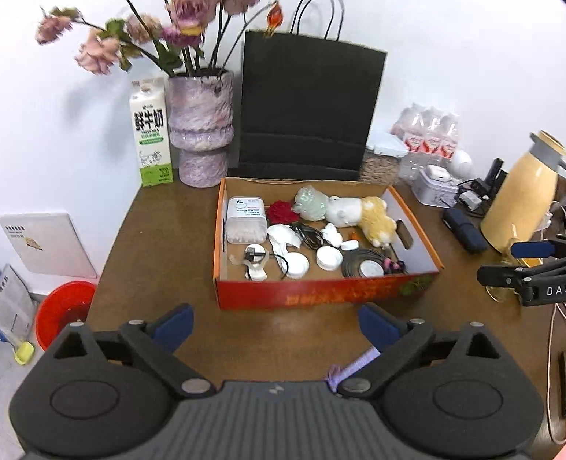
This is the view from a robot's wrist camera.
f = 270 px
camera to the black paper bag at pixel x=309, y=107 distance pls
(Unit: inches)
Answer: 18.6 inches
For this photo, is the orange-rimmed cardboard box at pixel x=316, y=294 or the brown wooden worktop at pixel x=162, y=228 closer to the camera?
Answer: The orange-rimmed cardboard box
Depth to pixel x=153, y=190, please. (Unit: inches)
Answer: 21.5 inches
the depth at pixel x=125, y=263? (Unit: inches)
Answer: 15.4 inches
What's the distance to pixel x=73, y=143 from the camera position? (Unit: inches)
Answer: 21.5 inches
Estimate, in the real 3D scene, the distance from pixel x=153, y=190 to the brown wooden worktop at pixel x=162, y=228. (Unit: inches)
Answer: 5.3 inches
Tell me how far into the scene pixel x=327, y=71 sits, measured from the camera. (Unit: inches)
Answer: 16.8 inches
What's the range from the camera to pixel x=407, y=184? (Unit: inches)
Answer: 27.0 inches
